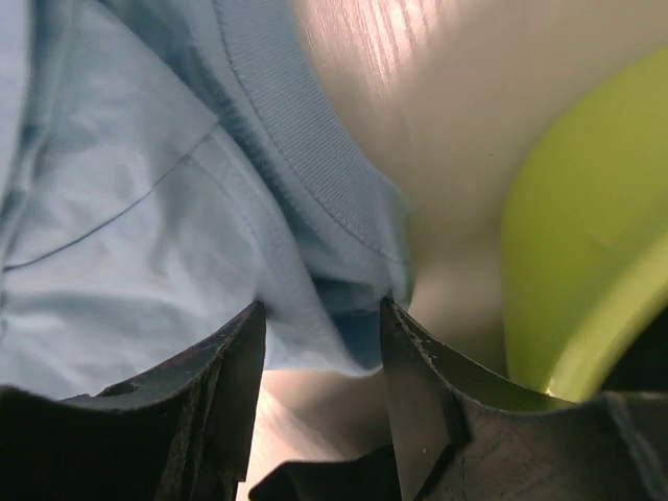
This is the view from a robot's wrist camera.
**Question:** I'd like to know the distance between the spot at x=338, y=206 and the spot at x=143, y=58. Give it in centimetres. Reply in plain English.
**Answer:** distance from the spot at x=338, y=206 to the spot at x=143, y=58 is roughly 7.1 centimetres

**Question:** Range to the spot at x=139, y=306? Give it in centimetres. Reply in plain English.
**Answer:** From the viewpoint of this photo, the spot at x=139, y=306 is 15.7 centimetres away.

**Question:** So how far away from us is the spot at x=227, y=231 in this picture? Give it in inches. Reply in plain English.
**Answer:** Measured from the camera, the spot at x=227, y=231 is 5.5 inches away.

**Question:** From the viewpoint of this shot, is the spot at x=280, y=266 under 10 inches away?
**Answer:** Yes

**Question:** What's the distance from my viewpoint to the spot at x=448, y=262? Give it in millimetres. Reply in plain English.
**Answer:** The range from the camera to the spot at x=448, y=262 is 154 millimetres.

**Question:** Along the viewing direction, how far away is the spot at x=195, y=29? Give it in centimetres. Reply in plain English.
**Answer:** The camera sees the spot at x=195, y=29 at a depth of 10.9 centimetres.

